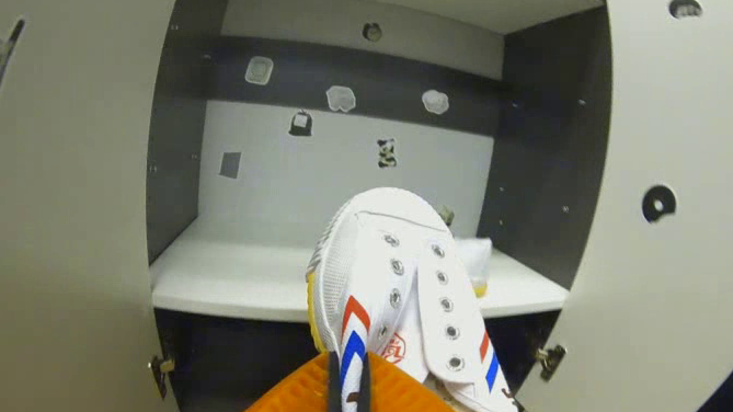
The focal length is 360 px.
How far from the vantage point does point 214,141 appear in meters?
0.469

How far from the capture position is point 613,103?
0.994 feet

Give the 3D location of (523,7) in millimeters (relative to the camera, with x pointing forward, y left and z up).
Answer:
(393, -234, 325)

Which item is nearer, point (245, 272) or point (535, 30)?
point (245, 272)

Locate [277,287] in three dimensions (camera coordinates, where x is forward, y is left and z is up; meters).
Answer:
(0.320, 0.084, -0.090)

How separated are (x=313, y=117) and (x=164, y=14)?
0.305 m

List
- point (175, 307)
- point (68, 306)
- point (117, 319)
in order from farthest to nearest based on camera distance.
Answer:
point (175, 307)
point (117, 319)
point (68, 306)

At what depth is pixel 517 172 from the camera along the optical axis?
48.7cm

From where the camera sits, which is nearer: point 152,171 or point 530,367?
point 152,171

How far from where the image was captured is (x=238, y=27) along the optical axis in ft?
1.396

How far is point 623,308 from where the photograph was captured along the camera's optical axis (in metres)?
0.260

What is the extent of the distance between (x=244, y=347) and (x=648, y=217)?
0.532 m

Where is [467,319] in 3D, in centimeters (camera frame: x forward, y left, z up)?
(16.2, -5.1, -6.4)

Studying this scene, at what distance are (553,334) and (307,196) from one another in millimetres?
406

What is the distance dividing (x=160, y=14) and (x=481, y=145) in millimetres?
498

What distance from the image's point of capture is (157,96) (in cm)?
24.9

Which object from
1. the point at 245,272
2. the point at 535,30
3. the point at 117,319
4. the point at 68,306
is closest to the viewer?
the point at 68,306

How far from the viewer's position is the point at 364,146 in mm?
516

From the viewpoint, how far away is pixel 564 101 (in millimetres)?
387

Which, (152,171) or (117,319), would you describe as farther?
(152,171)

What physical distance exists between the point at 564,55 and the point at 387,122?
29.0 cm

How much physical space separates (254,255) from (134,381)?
229 millimetres

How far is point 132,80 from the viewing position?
0.179 metres
